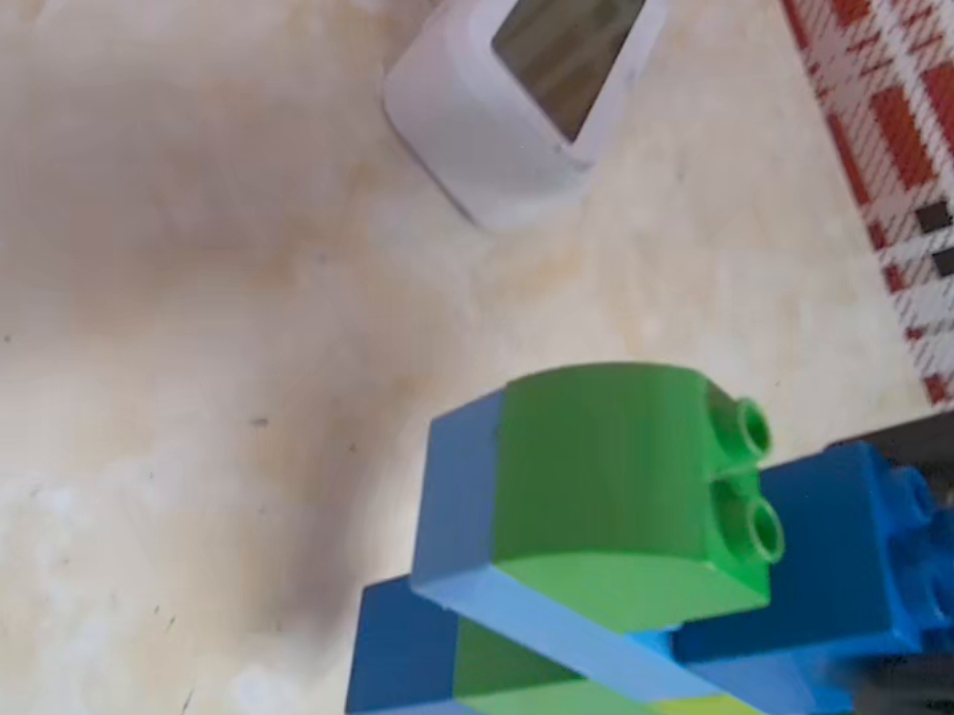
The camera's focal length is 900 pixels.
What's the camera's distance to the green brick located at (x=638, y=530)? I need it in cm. 13.0 cm
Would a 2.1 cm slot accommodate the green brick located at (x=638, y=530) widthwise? nope
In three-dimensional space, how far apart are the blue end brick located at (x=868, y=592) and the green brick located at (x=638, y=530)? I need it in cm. 4.2 cm
